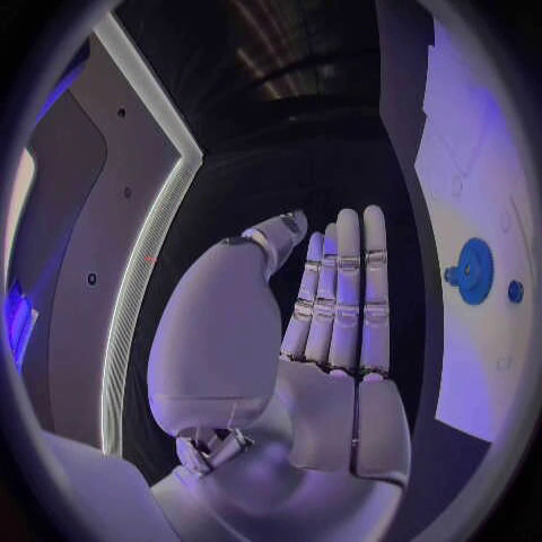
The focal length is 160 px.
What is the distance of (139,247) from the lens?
105.6 centimetres

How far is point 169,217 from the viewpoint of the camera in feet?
4.099

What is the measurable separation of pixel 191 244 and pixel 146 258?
0.553 m

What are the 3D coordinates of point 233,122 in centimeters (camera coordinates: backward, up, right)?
(-119.1, 116.7, -38.0)

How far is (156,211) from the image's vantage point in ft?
3.825

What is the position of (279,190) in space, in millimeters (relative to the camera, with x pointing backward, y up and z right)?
(-816, 367, 42)

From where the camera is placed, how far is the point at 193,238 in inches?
40.06

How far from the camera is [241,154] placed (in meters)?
1.139

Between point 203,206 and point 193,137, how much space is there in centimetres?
102.6

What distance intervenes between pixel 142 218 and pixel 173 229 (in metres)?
0.352

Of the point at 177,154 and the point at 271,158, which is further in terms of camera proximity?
the point at 177,154

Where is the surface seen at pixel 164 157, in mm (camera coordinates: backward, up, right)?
(-1222, 982, -1159)

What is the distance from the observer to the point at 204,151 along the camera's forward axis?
1.545 meters

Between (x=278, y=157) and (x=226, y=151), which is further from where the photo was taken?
(x=226, y=151)

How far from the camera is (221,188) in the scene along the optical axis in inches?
42.49

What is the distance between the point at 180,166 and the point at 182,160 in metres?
0.074

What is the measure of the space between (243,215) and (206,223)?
1.090 ft

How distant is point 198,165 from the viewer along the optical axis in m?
1.475

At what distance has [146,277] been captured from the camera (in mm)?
1081

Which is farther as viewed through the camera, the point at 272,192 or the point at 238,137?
the point at 238,137

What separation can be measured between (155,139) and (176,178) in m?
0.476
